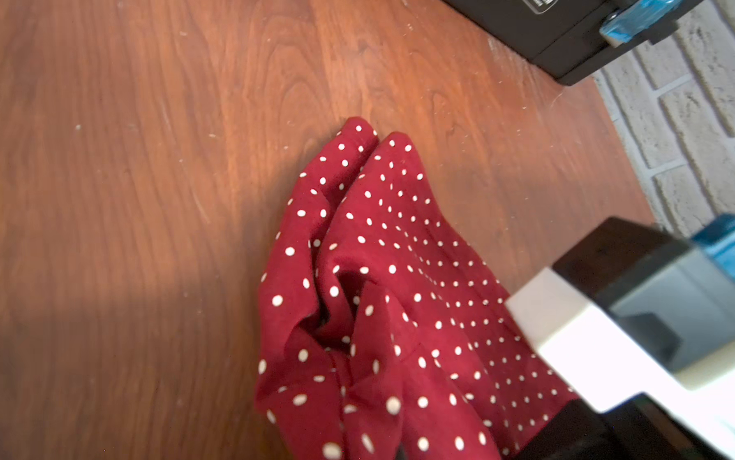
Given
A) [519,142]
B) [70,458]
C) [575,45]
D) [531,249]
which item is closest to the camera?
[70,458]

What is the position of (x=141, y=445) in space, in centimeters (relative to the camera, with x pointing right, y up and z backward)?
(-7.6, -6.7, -8.7)

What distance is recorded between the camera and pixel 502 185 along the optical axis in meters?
0.254

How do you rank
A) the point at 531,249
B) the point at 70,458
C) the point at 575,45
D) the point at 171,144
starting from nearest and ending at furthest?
the point at 70,458 → the point at 171,144 → the point at 531,249 → the point at 575,45

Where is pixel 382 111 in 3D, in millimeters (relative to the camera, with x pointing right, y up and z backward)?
(9, 79, -197)

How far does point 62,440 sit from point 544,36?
487mm

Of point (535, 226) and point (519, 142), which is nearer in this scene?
point (535, 226)

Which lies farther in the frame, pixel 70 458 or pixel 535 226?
pixel 535 226

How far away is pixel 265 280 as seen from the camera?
113mm

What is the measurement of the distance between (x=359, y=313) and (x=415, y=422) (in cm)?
4.3

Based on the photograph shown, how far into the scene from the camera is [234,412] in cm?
10.3

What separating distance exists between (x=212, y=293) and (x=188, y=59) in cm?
11.0

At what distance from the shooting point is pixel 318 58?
180mm

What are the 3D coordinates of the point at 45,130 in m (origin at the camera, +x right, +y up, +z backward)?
(-0.121, 0.035, -0.097)

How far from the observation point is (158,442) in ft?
0.295

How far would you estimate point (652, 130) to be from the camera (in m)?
0.514

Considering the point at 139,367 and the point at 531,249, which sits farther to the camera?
the point at 531,249

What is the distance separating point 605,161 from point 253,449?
0.538 m

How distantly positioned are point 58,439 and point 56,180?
81 millimetres

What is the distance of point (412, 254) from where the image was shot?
0.163m

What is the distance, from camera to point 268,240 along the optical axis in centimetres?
12.9

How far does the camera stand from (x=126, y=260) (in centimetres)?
9.9

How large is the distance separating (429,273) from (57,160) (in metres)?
0.176
